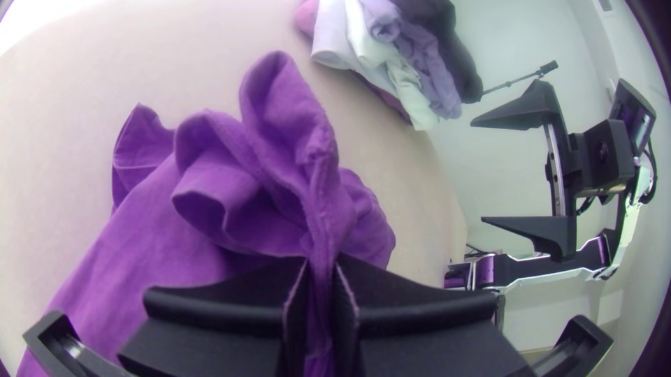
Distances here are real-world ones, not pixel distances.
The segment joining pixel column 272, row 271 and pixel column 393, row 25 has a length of 11.8 in.
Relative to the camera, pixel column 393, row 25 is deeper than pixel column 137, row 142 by 4.2 in.
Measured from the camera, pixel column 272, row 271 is 2.9 in away.
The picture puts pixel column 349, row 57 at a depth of 10.6 in.
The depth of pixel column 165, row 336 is 1.3 in.
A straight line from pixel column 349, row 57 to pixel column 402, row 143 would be 7.8 in long.
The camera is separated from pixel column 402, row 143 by 16.1 in.
